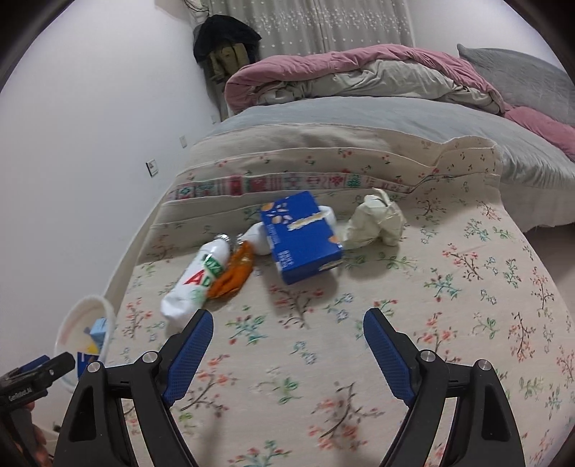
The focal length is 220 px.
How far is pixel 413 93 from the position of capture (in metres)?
0.74

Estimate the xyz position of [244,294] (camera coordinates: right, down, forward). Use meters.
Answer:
(-0.047, 0.043, 0.226)

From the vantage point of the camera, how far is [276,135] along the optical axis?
248mm

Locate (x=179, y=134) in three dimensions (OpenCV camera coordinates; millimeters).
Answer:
(-789, -852, 1298)

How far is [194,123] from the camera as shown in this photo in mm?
1536

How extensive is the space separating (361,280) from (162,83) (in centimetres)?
171.0

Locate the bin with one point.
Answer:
(72, 316)

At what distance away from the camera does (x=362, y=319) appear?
0.18 meters

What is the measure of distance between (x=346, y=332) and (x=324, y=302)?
0.122 feet

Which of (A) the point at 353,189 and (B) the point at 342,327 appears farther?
(A) the point at 353,189

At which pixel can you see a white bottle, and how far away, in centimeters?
(197, 280), 20.9 centimeters

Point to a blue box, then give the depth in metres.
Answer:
(300, 237), 0.202 metres

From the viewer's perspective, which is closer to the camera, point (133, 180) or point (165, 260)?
point (165, 260)

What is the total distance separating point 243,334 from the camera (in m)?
0.19

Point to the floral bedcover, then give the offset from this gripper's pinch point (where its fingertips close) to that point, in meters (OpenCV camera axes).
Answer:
(449, 305), offset (0.154, 0.015, 0.040)

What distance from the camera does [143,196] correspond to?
0.91 meters

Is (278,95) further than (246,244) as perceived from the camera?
Yes

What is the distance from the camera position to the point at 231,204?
0.26 metres

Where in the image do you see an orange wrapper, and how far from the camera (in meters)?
(233, 273), 0.229 meters

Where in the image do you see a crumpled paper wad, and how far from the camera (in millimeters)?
(373, 223), 198 millimeters

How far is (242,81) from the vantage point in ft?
2.21

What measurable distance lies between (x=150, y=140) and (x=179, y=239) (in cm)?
112.0

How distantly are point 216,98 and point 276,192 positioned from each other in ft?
8.81
